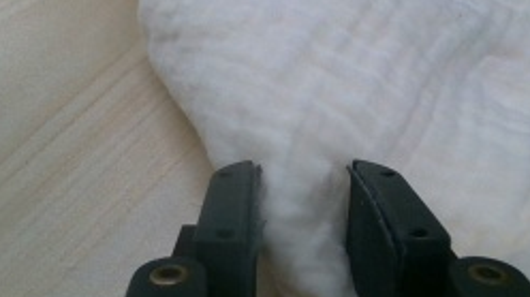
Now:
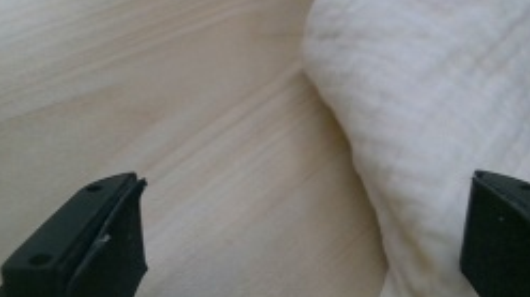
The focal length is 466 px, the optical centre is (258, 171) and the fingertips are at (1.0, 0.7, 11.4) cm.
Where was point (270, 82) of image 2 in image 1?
[124, 55]
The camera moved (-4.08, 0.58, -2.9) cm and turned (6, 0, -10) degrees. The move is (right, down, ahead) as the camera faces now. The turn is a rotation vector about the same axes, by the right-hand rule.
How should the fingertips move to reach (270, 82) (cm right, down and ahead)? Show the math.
In image 1: (124, 55)
Lens distortion: small
With the camera's turn undone = (124, 55) rotated by (-6, 0, 10) degrees = (145, 85)
Shift in x = 145 - 270 = -125 px
Pixels from centre = 145 - 258 = -113 px
Depth = (focal length · move right - pixels from centre · move ahead) / shift = (466 · (-4.08) - (-113) · (-2.9)) / (-125) = (-1901.28 - 327.7) / (-125) = -2228.98 / (-125) = 17.8 cm
Right of the camera = (x - centre x) · depth / focal length = (270 - 258) · 17.8 / 466 = 0.5 cm
Down from the camera = (y - centre y) · depth / focal length = (82 - 171) · 17.8 / 466 = -3.4 cm
Offset = (right, down, depth) - fingertips = (0.5, -3.4, 17.8) - (1.0, 0.7, 11.4) = (-0.5, -4.1, 6.4) cm
If I closed now, would that point be between the fingertips? no
